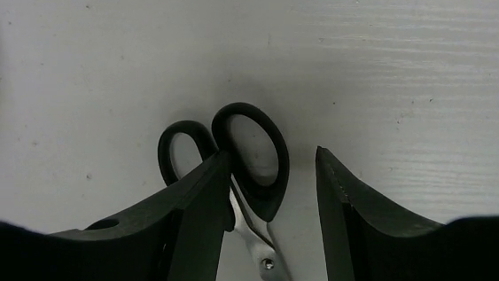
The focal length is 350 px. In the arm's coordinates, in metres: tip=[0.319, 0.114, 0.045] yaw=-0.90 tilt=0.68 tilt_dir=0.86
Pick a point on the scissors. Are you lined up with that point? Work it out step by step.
Scissors: at (254, 202)
Going straight down, the gripper lands at: (277, 148)
Offset right in the picture: about -0.011 m
Offset up in the picture: about -0.027 m
Picture right, in the arm's axes = (cos(yaw), sin(yaw)) = (cos(-0.90), sin(-0.90)) = (0.622, -0.783)
Picture up, in the arm's axes = (-sin(yaw), cos(yaw)) = (0.783, 0.622)
Move = offset right * picture right + offset up * picture up = -0.011 * (0.622, -0.783) + (-0.027) * (0.783, 0.622) = (-0.028, -0.008) m
Goal = tip + move = (0.319, 0.114) + (-0.028, -0.008) = (0.291, 0.106) m
Length of the move = sqrt((-0.028)^2 + (-0.008)^2) = 0.029 m
Lined up (within 0.02 m)? 0.029 >= 0.02, so no
